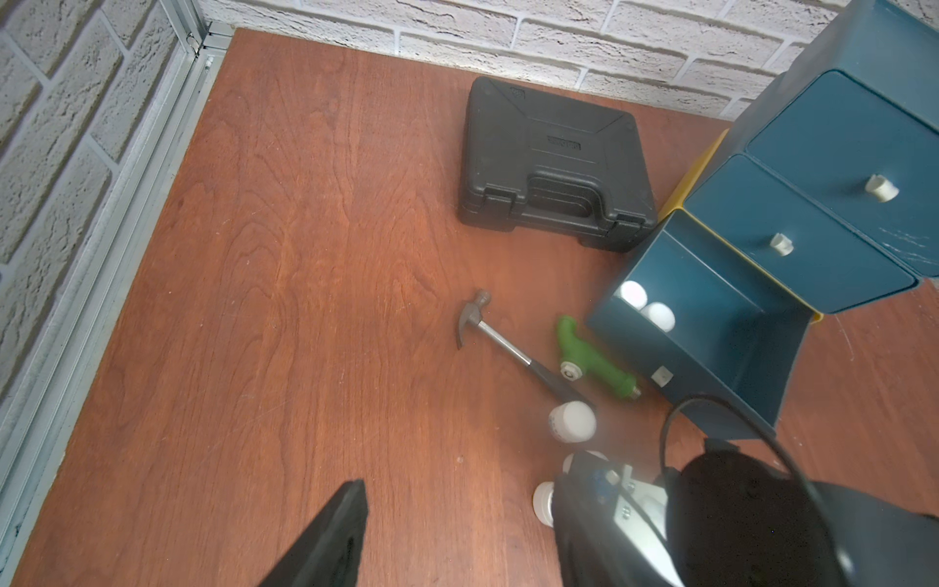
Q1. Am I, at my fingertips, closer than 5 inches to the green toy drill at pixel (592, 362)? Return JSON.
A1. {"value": false}

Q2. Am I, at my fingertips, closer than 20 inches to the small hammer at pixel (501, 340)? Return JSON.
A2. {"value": true}

